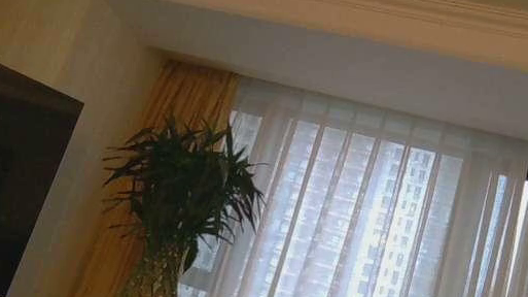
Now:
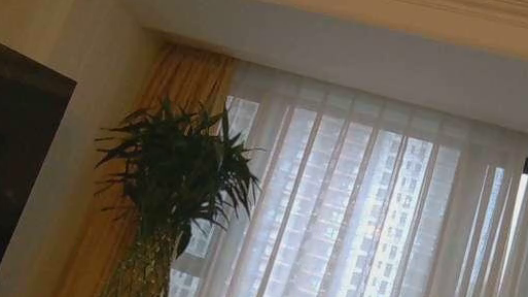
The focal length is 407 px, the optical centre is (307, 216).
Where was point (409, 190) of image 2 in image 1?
[413, 197]
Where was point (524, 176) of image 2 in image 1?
[527, 183]
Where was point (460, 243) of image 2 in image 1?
[465, 251]
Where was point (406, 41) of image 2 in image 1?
[404, 54]
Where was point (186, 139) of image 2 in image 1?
[191, 156]
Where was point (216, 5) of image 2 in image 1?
[218, 24]
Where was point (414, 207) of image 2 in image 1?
[418, 215]
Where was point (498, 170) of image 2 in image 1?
[501, 178]
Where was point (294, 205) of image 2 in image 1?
[300, 215]
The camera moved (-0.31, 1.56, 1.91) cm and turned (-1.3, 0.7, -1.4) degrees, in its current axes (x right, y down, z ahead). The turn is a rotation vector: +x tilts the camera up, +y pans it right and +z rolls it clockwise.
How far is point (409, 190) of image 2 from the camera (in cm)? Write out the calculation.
Same point in image 1: (413, 197)
Lens distortion: small
Corrected for the turn = (413, 197) rotated by (1.3, -0.7, 1.4) degrees = (408, 190)
Disparity in x = 408 - 409 = -1 px, too small to triangulate
Depth by eye ≈ 252.4 cm
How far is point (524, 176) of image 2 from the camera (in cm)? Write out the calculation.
Same point in image 1: (527, 183)
Lens distortion: small
Corrected for the turn = (527, 183) rotated by (1.3, -0.7, 1.4) degrees = (522, 179)
Disparity in y = 179 - 176 = 3 px, too small to triangulate
Depth by eye ≈ 249.9 cm
